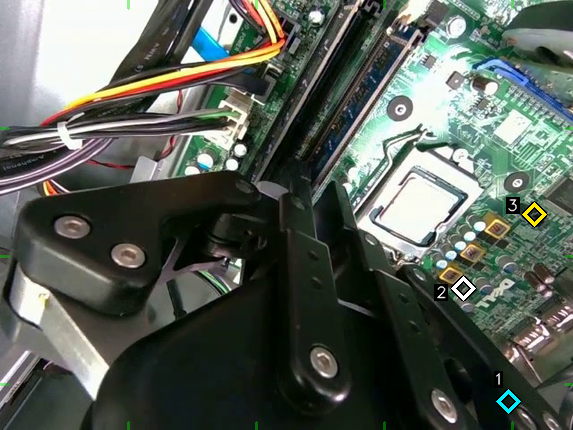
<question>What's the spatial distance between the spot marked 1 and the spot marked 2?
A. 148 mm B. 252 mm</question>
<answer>A. 148 mm</answer>
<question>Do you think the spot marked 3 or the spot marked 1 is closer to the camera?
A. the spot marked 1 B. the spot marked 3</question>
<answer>A. the spot marked 1</answer>
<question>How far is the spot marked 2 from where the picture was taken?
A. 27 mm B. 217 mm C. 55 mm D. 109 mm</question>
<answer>B. 217 mm</answer>
